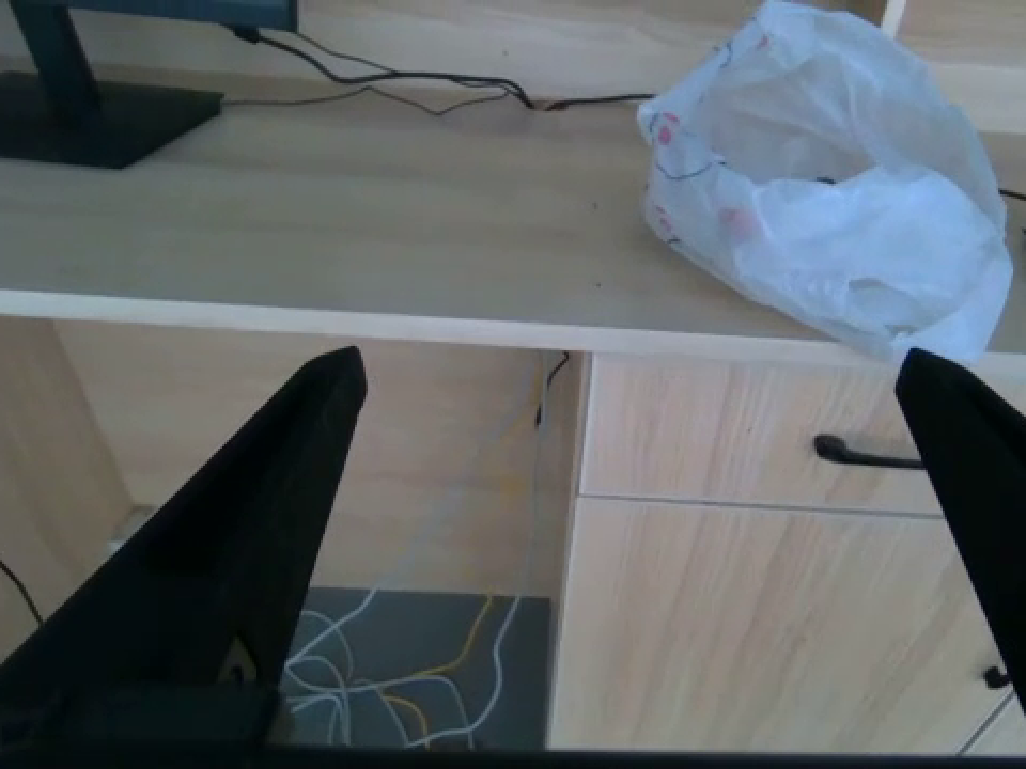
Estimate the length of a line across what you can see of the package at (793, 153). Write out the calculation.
Actual span: about 23.5 cm
Endpoints: (666, 93), (1007, 253)
Span in pixels = sqrt((1007 - 666)^2 + (253 - 93)^2) = 377 px
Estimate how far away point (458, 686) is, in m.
1.242
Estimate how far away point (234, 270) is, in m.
0.457
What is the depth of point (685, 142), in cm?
42.3
